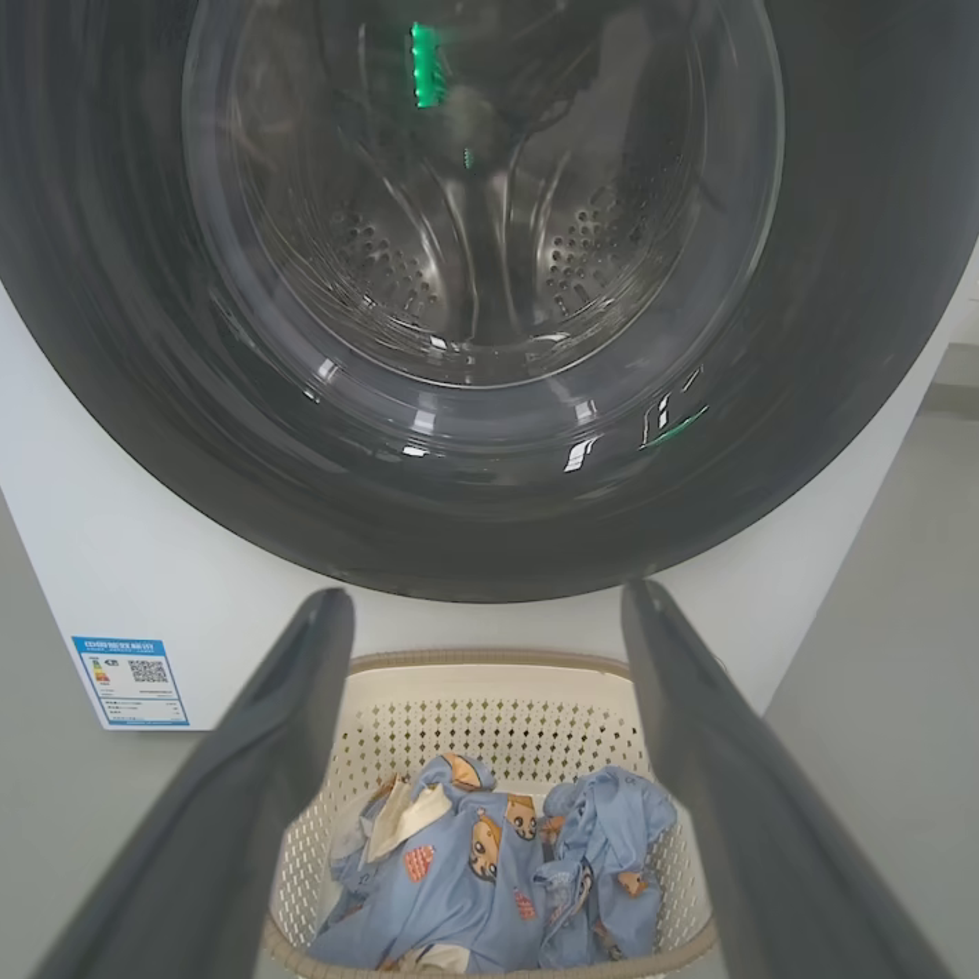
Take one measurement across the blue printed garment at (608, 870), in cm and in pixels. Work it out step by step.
True span ~ 7.2 cm
Opposite edges: (548, 862), (654, 877)
Span in the image = sqrt((654 - 548)**2 + (877 - 862)**2) = 107 px
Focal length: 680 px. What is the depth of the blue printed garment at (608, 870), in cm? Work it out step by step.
Depth = focal length * true span / span in the image = 680 * 7.2 / 107 = 45.8 cm
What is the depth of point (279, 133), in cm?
34.6
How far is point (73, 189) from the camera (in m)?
0.31
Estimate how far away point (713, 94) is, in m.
0.34
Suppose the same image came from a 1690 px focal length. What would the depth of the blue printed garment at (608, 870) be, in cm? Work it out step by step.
Depth = focal length * true span / span in the image = 1690 * 7.2 / 107 = 113.7 cm
